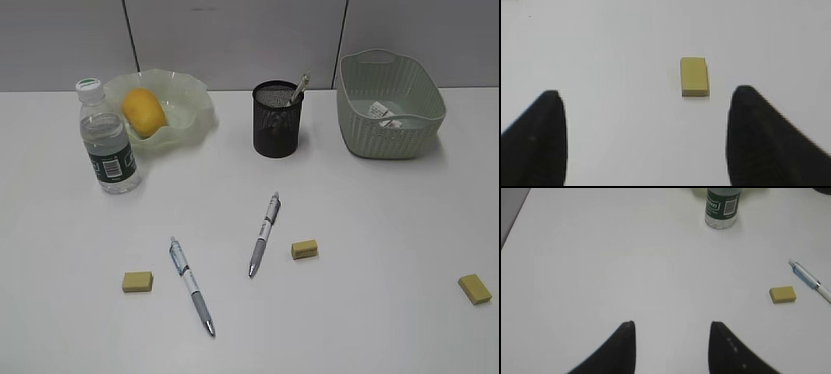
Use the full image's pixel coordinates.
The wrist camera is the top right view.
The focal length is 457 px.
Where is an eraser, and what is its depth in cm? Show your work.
Location: (693, 78)
Opposite edges: (695, 57), (695, 96)
Apparent span = 96 − 57 = 39 px
Actual span ≈ 3.4 cm
Distance from the camera = focal length × actual span ÷ apparent span = 457 × 3.4 ÷ 39 = 39.8 cm
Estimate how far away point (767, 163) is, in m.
0.091
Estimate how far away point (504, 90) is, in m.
0.378
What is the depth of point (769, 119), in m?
0.099
